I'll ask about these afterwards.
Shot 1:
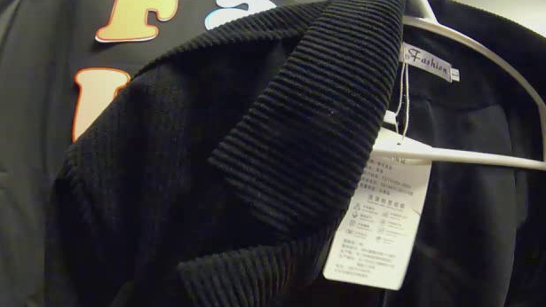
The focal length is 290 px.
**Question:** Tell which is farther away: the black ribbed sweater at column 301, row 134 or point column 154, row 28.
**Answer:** point column 154, row 28

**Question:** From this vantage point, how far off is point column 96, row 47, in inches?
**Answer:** roughly 28.1 inches

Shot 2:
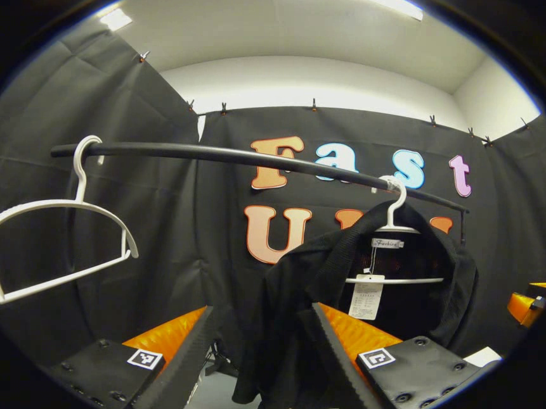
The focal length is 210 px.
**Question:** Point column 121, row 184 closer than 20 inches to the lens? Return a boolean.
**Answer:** false

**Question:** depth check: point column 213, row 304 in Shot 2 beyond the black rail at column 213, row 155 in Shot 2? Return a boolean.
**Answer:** true

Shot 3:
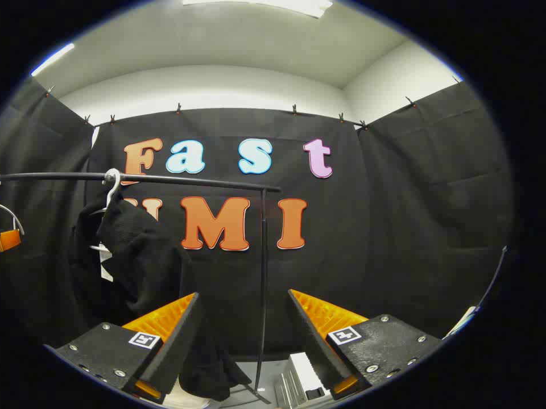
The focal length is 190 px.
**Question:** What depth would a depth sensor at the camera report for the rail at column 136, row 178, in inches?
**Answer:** roughly 12.8 inches

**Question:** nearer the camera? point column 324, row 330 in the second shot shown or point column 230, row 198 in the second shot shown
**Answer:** point column 324, row 330 in the second shot shown

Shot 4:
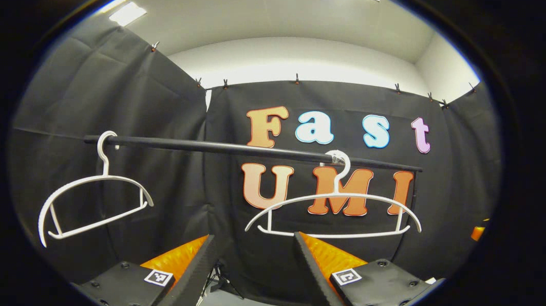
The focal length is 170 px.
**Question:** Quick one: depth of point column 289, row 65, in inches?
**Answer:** roughly 48.9 inches

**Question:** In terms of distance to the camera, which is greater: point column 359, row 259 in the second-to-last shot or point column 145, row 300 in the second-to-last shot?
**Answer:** point column 359, row 259 in the second-to-last shot

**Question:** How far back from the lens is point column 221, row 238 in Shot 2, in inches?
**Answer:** roughly 44.9 inches

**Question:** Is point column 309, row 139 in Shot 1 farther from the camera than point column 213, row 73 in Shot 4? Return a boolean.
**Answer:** false

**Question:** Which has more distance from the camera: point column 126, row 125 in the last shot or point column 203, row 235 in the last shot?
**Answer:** point column 203, row 235 in the last shot

